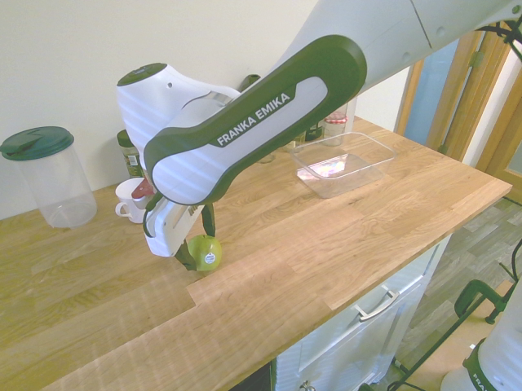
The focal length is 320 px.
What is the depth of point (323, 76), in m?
0.269
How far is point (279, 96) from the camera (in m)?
0.282
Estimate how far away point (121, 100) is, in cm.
40.4
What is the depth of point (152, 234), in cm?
46.9
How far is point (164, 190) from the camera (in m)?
0.354
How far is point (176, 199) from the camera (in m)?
0.361
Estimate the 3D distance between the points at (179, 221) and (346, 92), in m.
0.332
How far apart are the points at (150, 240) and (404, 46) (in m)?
0.404
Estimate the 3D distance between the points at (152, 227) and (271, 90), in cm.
28.3
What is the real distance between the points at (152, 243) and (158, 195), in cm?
7.3
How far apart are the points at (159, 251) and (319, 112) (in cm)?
32.9
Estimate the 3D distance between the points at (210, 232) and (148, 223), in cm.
21.2
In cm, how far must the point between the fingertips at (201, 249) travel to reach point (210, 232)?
4.1
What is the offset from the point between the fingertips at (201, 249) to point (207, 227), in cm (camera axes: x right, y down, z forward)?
0.9, -4.2, 1.6
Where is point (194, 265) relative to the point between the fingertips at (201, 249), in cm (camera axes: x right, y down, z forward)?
-0.5, 2.1, -4.6
